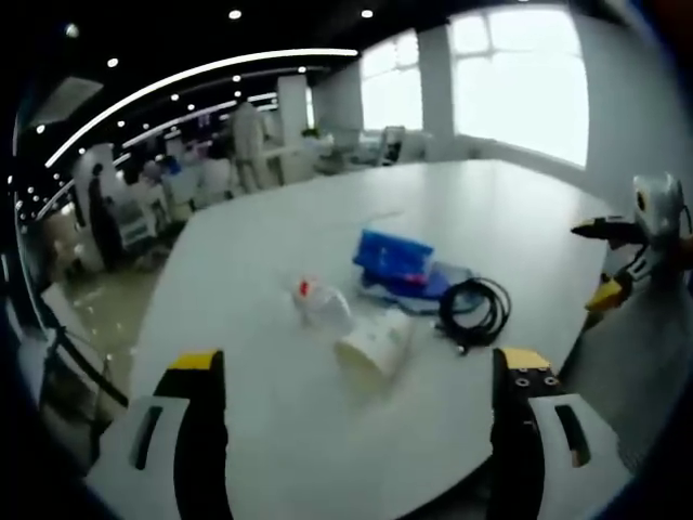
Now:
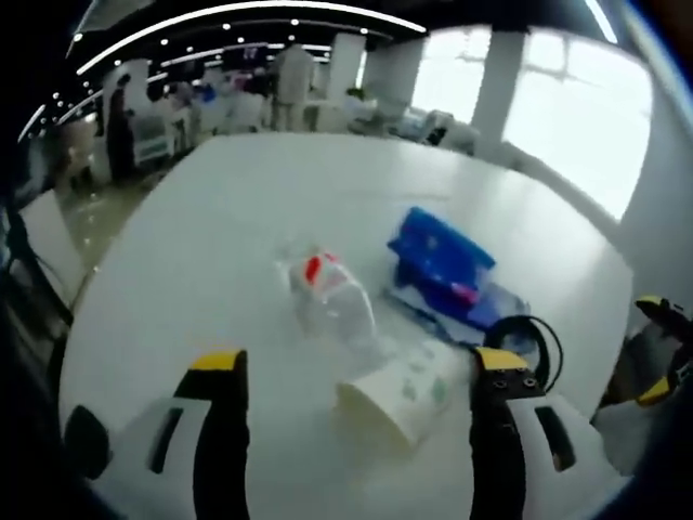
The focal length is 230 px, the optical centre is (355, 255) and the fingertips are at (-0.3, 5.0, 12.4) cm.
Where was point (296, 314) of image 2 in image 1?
[302, 321]
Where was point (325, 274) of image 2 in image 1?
[312, 288]
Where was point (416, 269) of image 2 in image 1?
[376, 272]
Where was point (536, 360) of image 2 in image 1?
[486, 310]
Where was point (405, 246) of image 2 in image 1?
[365, 259]
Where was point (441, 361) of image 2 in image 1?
[395, 319]
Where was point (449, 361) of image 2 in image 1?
[403, 320]
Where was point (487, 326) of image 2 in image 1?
[440, 295]
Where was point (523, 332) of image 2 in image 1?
[472, 291]
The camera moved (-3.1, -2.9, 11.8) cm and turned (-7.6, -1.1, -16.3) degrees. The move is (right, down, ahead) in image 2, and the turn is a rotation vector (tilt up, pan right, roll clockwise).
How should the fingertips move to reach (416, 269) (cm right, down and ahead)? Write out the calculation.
Same point in image 1: (376, 272)
Lens distortion: small
With the camera's turn undone = (376, 272) rotated by (7.6, 1.1, 16.3) degrees = (379, 248)
Shift in x = 379 - 416 = -37 px
Pixels from centre = 379 - 355 = 24 px
Depth = (focal length * move right - pixels from centre * move ahead) / shift = (230 * (-3.1) - 24 * 11.8) / (-37) = (-713 - 283.2) / (-37) = -996.2 / (-37) = 26.9 cm
Right of the camera ~ 7.3 cm
Down from the camera ~ 1.6 cm
Offset = (right, down, depth) - fingertips = (7.3, 1.6, 26.9) - (-0.3, 5.0, 12.4) = (7.6, -3.4, 14.5) cm
Would closing now pinch that exact spot? no
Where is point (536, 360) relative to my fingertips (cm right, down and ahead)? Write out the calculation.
Same point in image 1: (486, 310)
Lens distortion: too large to triangulate
Depth ~ 20.8 cm
Right of the camera ~ 23.8 cm
Down from the camera ~ 13.7 cm
Offset = (right, down, depth) - fingertips = (23.8, 13.7, 20.8) - (-0.3, 5.0, 12.4) = (24.1, 8.7, 8.4) cm
Would closing now pinch that exact spot? no
